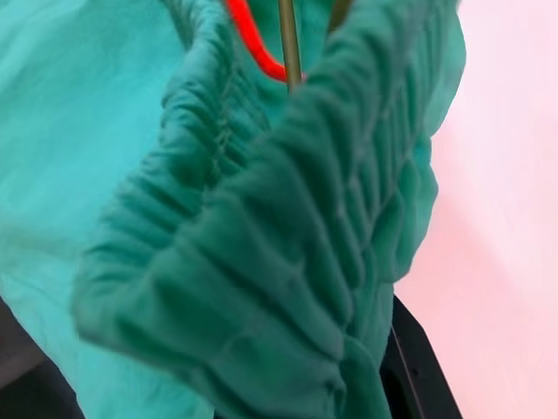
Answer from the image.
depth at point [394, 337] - 70 mm
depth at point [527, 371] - 209 mm
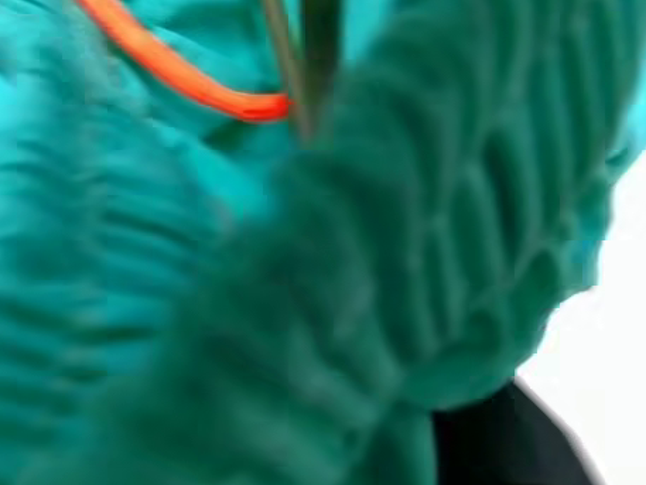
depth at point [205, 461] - 85 mm
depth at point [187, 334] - 92 mm
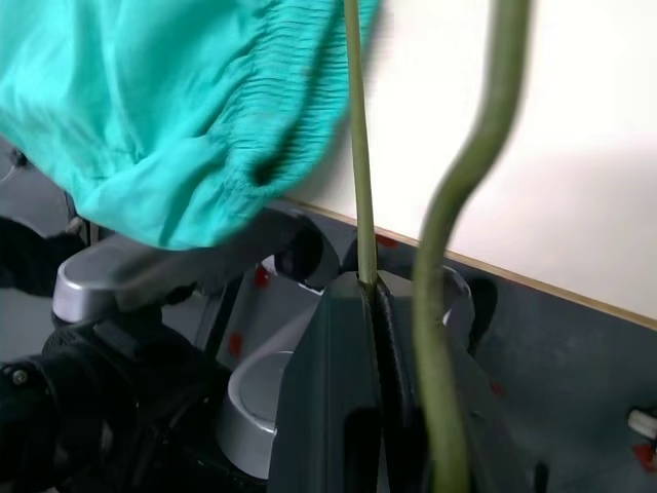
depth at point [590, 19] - 112 mm
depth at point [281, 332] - 329 mm
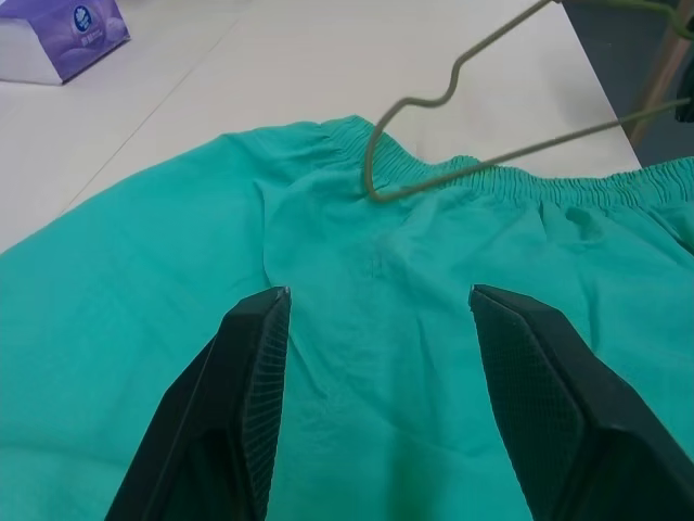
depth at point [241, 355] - 71 mm
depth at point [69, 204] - 284 mm
